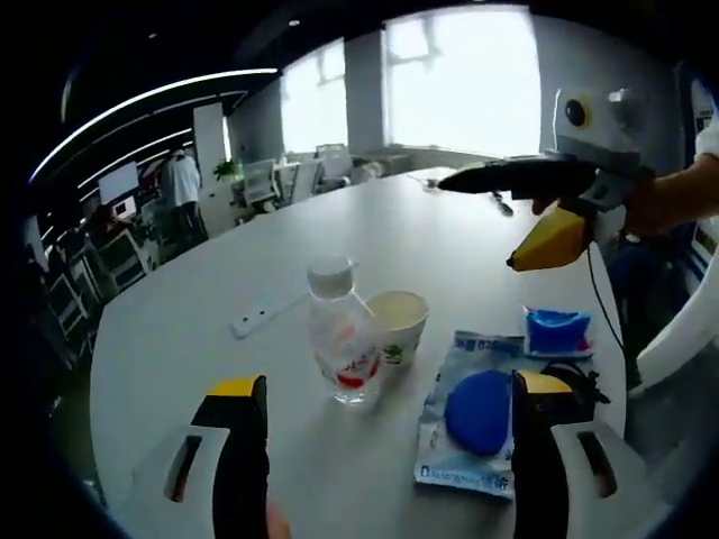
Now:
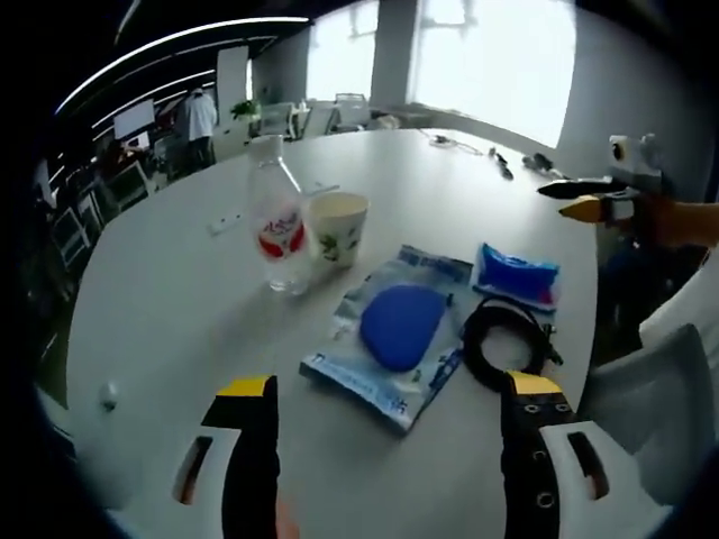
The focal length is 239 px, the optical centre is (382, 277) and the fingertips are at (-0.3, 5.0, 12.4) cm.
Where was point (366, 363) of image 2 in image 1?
[464, 458]
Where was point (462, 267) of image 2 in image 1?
[516, 342]
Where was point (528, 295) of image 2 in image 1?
[569, 348]
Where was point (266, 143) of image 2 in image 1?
[338, 275]
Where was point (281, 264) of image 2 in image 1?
[357, 389]
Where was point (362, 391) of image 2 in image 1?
[473, 485]
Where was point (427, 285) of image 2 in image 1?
[492, 368]
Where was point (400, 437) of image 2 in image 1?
[504, 506]
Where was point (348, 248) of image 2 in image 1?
[411, 351]
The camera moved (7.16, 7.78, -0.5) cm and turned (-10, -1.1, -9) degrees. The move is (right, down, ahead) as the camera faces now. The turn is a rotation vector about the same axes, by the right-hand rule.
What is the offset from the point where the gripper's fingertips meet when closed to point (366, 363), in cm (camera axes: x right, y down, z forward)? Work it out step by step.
Same point in image 1: (464, 458)
Lens distortion: too large to triangulate
Depth by eye ≈ 20.7 cm
Right of the camera ≈ -1.5 cm
Down from the camera ≈ 7.8 cm
From the fingertips = (right, down, depth) − fingertips = (-1.5, 7.8, 20.7) − (-0.3, 5.0, 12.4) = (-1.2, 2.8, 8.3) cm
Between the fingers? no
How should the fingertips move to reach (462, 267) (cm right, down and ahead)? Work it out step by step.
Same point in image 1: (516, 342)
Lens distortion: too large to triangulate
Depth by eye ≈ 28.9 cm
Right of the camera ≈ 10.0 cm
Down from the camera ≈ -1.2 cm
From the fingertips = (right, down, depth) − fingertips = (10.0, -1.2, 28.9) − (-0.3, 5.0, 12.4) = (10.3, -6.2, 16.5) cm
Between the fingers? no
